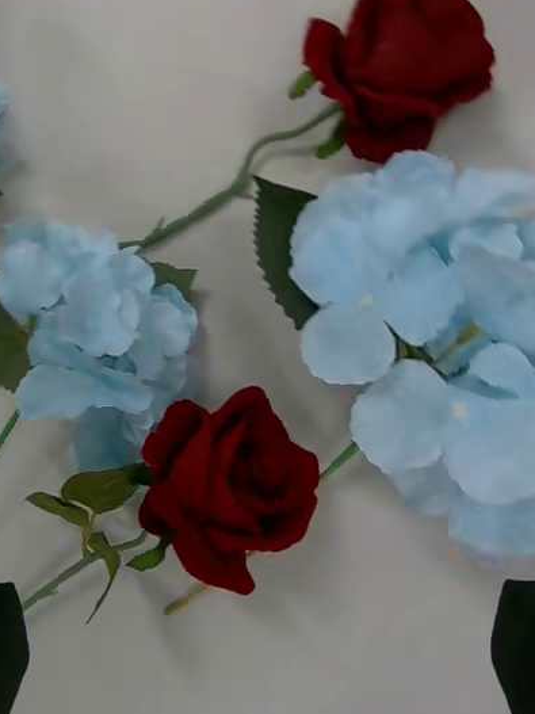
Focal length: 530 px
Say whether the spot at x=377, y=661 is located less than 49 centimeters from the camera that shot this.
yes
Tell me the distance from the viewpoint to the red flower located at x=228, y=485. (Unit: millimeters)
232 millimeters
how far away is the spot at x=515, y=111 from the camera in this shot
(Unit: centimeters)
26 centimeters
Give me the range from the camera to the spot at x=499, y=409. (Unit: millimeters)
175 millimeters
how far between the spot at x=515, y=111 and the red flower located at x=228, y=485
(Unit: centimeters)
22 centimeters
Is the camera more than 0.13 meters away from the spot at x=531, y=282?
yes
